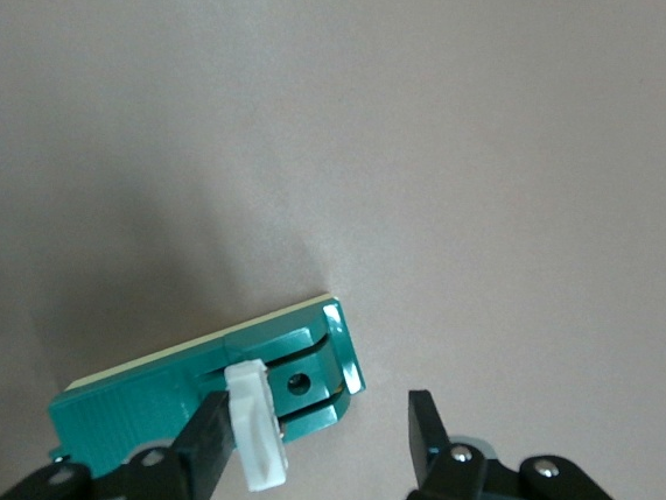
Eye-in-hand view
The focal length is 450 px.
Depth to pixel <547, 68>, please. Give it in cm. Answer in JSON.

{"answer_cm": 25}

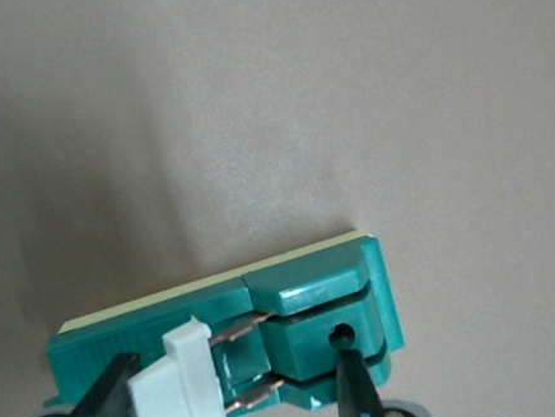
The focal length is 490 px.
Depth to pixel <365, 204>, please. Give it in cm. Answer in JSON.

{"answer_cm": 21}

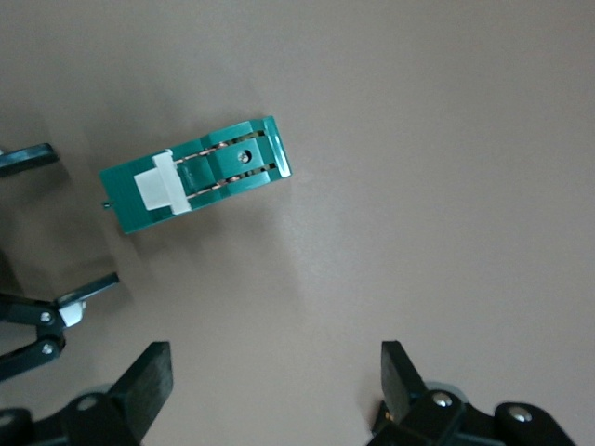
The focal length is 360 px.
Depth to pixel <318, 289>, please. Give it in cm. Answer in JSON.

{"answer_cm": 29}

